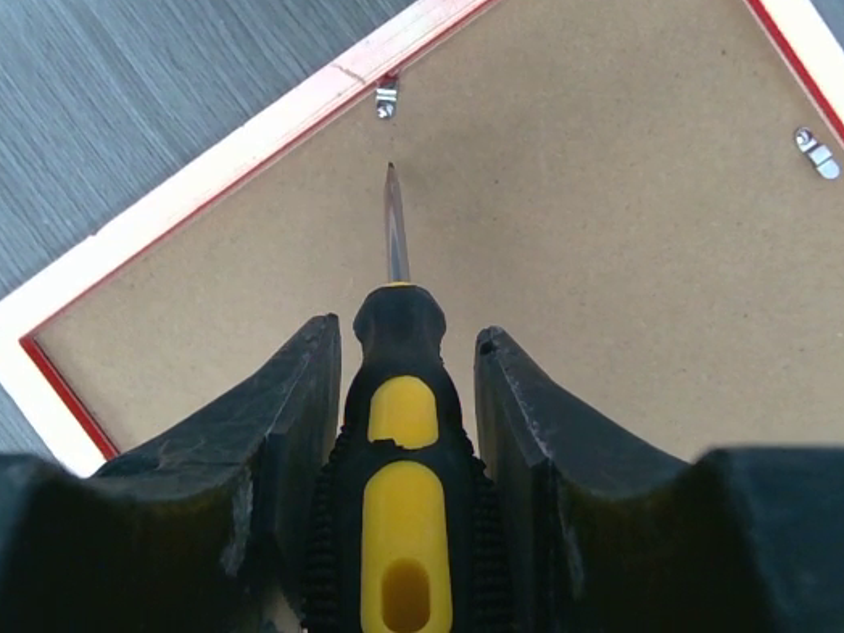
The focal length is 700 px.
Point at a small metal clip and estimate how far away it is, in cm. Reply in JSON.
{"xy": [820, 157], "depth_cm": 27.5}
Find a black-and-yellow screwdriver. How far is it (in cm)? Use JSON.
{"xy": [408, 575], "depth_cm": 9.6}
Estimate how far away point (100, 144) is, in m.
0.28
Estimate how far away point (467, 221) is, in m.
0.28
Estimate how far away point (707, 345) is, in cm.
27.8
